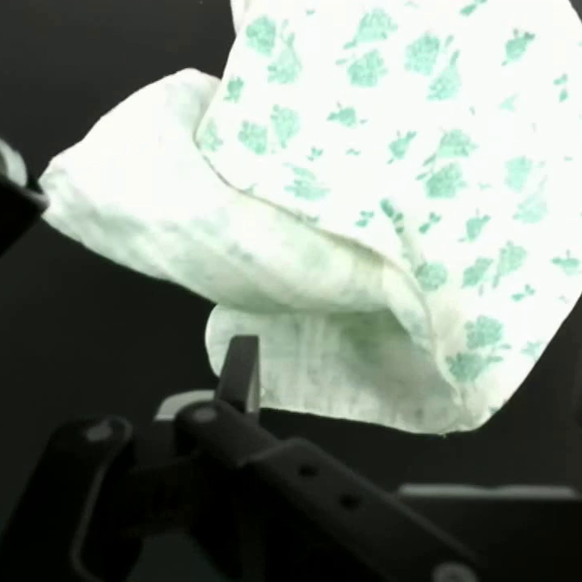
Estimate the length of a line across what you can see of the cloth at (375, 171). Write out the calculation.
Actual size ≈ 16.4 cm
Edges: (233, 45), (555, 330)
Size in pixels = √((555 - 233)² + (330 - 45)²) = 430 px
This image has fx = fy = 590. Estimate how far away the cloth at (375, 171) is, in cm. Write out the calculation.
Depth = focal length · actual size / size in pixels = 590 · 16.4 / 430 = 22.5 cm
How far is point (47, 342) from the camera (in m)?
0.295
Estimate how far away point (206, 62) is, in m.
0.239
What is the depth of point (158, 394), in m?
0.298
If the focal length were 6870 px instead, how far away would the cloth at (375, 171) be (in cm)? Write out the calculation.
Depth = focal length · actual size / size in pixels = 6870 · 16.4 / 430 = 262.0 cm
